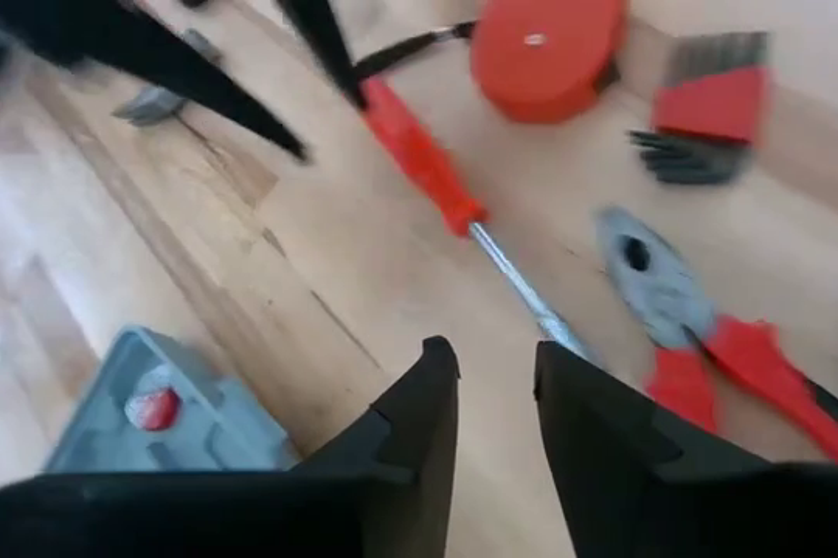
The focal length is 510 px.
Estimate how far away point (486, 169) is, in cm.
22.0
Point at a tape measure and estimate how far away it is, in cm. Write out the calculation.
Position in the image: (548, 55)
Edge pixels: (470, 62), (613, 62)
Size in pixels = 613 − 470 = 143 px
Real size ≈ 5.7 cm
Depth = focal length × real size ÷ size in pixels = 510 × 5.7 ÷ 143 = 20.3 cm
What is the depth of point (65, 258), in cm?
33.0
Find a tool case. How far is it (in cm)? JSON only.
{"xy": [163, 409], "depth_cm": 24.8}
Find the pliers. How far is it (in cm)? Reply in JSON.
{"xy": [705, 332], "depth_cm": 15.9}
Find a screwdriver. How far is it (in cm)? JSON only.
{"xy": [427, 155], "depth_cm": 20.7}
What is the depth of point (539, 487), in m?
0.187
